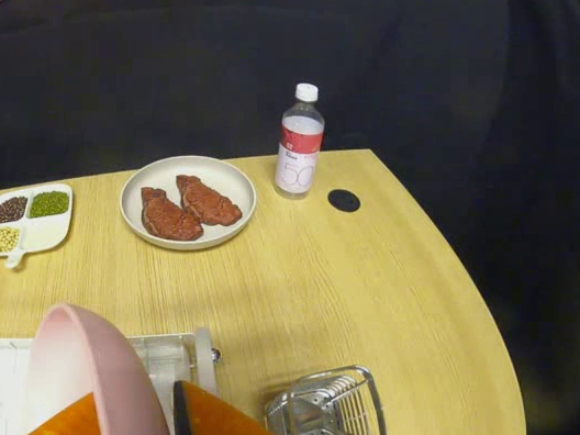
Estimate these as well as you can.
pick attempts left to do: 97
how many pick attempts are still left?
97 pick attempts

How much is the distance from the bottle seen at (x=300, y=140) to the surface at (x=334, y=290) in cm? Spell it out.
twenty-three centimetres

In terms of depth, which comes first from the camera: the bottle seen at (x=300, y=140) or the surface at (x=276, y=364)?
the surface at (x=276, y=364)

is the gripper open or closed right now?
hard to tell, it's holding something pink

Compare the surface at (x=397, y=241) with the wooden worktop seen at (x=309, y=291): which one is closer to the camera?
the wooden worktop seen at (x=309, y=291)

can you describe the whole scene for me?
a light wooden table with a curved edge sits in front of a black cloth backdrop. on it there's a white plate with two brown pieces that look like meat, a bottle with a red and white label, and a divided white dish with small beans or grains. closer to the camera there's a metal wire basket, a white rack and a pink curved item by the orange gripper fingers.

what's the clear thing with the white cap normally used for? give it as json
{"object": "bottle", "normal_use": "holding liquid"}

